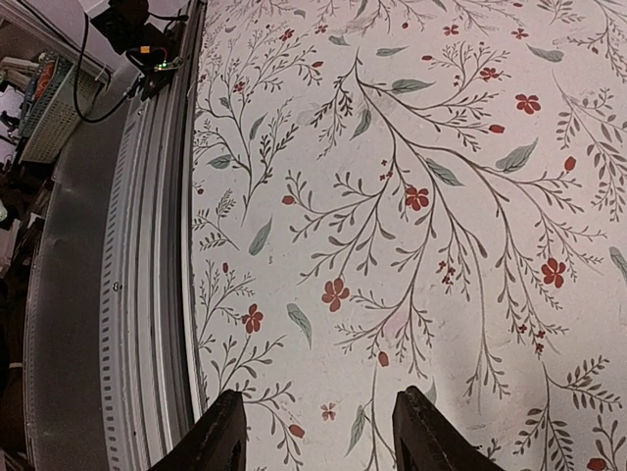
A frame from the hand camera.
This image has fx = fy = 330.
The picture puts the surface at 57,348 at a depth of 37.9 cm.
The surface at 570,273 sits 13.1 cm from the camera.
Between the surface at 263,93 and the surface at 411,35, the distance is 14.5 cm.
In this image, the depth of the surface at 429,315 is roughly 16.3 cm.
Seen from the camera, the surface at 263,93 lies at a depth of 29.4 cm.
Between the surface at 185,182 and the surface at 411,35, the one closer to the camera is the surface at 411,35.
